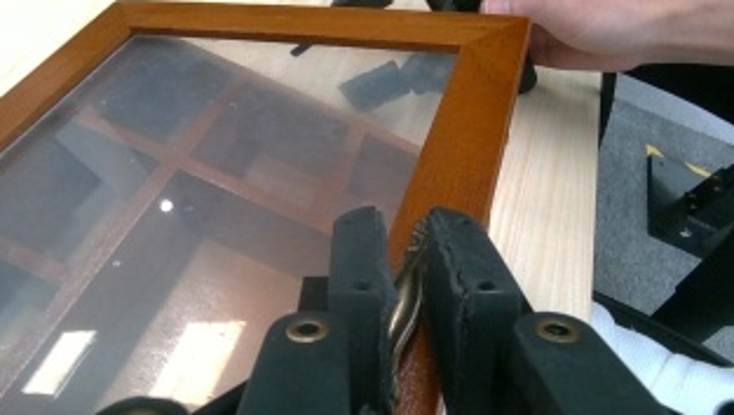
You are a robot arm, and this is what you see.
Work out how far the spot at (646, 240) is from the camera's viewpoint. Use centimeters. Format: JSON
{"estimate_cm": 144.5}
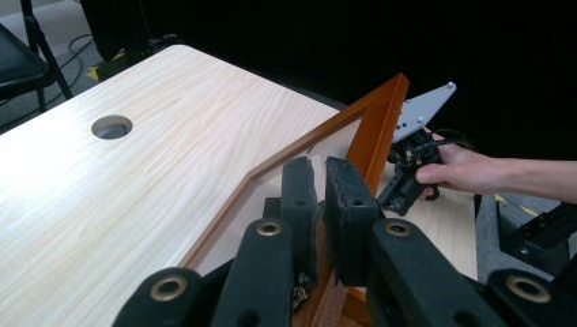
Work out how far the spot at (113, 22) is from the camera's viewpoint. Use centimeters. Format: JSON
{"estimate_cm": 125.0}
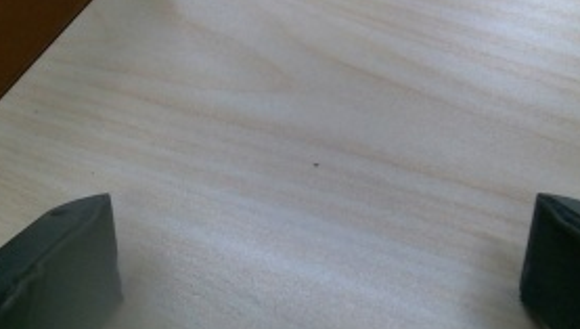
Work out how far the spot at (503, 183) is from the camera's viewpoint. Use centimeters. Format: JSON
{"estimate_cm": 11.4}
